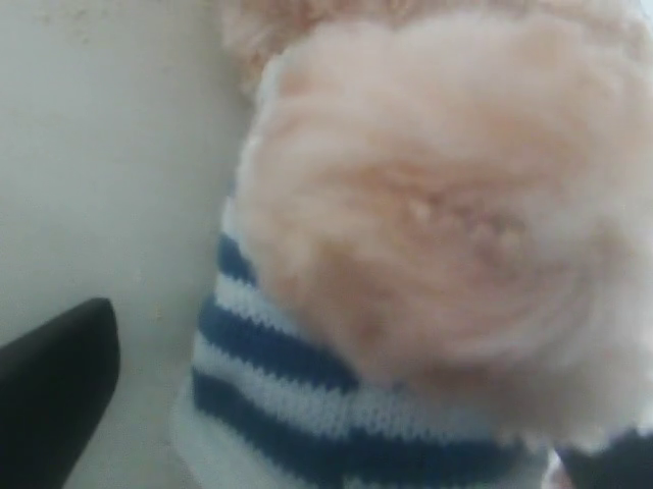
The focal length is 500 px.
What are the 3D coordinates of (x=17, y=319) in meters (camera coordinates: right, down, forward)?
(-0.076, 0.024, 0.125)

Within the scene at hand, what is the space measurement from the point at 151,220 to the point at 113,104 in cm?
3.6

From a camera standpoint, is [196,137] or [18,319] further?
[196,137]

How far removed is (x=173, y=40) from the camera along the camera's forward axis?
0.540ft

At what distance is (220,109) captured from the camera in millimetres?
170

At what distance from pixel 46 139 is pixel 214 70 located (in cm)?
5.9

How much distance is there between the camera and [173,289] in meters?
0.15

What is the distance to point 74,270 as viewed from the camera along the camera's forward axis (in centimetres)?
13.5

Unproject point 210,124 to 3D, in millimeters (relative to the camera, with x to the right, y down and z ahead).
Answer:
(-38, -32, 167)

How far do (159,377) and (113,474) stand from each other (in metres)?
0.03

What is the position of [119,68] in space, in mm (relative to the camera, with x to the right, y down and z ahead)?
(-62, -46, 152)

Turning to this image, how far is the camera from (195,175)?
0.529 ft

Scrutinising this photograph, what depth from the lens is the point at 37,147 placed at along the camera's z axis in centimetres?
13.4

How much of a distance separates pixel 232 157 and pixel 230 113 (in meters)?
0.01

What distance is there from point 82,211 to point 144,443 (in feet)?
0.22

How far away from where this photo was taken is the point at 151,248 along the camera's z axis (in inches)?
5.86

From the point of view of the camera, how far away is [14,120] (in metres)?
0.13

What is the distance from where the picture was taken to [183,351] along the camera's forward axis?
149mm
